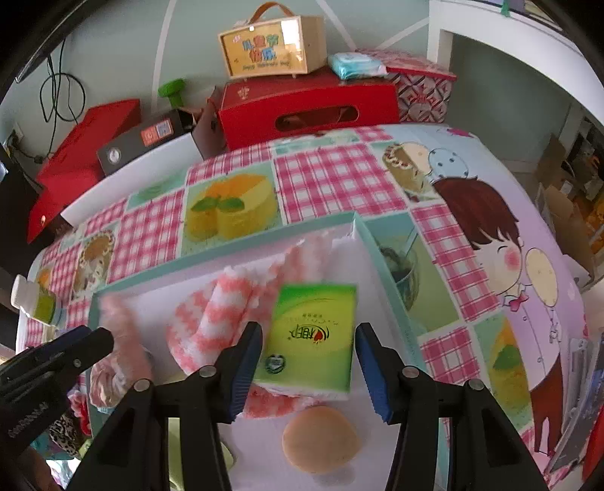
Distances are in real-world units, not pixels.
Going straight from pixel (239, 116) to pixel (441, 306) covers 398 mm.
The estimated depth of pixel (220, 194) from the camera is 253 mm.
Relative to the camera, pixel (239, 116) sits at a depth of 322 mm.
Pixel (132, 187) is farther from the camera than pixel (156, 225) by 78 mm.
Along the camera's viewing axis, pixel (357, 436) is 117 mm out.
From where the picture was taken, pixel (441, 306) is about 165 mm away.
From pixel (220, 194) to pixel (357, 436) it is 272 mm.
